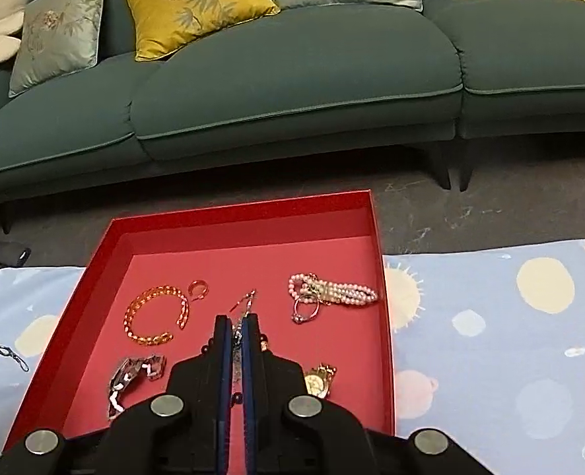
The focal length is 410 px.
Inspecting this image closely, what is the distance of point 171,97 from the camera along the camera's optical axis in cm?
80.4

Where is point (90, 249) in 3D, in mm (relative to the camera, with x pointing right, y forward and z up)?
(-576, 1063, -39)

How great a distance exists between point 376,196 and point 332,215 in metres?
0.68

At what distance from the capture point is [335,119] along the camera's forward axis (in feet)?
2.52

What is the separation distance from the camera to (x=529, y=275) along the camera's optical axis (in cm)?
28.5

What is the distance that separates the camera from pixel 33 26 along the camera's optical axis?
106.0 cm

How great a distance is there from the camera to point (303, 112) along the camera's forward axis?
2.491ft

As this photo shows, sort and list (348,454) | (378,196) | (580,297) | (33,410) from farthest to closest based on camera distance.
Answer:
1. (378,196)
2. (580,297)
3. (33,410)
4. (348,454)

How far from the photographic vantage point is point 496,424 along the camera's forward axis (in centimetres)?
21.3

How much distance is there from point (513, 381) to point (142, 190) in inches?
47.17

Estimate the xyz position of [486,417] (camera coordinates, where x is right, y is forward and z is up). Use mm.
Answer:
(126, 218, -113)

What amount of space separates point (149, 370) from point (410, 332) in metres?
0.19

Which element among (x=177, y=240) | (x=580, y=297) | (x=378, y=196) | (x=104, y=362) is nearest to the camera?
(x=580, y=297)

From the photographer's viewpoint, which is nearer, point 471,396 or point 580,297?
point 471,396

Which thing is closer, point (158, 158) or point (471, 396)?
point (471, 396)

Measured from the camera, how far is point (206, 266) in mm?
360

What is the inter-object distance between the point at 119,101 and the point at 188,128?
208mm

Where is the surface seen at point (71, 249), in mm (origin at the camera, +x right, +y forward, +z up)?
(-647, 1073, -41)

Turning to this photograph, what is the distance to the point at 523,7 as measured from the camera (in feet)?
2.43

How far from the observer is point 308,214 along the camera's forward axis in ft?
1.12

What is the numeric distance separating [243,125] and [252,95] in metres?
0.06

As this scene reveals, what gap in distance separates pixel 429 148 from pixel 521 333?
72.5cm

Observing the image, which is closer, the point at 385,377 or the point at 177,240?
the point at 385,377
